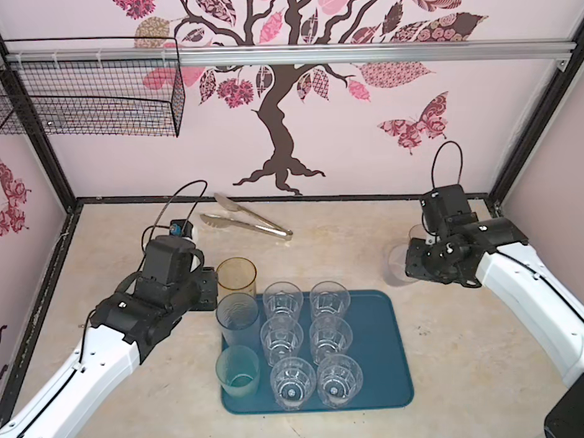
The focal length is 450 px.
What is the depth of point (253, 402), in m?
0.88
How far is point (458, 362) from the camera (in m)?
0.94
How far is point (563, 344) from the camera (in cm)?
47.9
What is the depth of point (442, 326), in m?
1.00
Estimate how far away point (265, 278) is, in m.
1.08
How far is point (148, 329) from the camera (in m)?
0.54
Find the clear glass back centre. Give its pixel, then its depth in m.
(339, 378), 0.898 m
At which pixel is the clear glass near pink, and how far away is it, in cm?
(282, 299), 101.1 cm
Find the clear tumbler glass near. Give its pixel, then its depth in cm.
(327, 335), 94.5 cm
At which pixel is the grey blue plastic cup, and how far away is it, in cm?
(237, 314), 92.1 cm
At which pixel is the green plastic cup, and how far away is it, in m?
(238, 366), 0.868 m
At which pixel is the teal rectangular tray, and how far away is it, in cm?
(328, 350), 94.0 cm
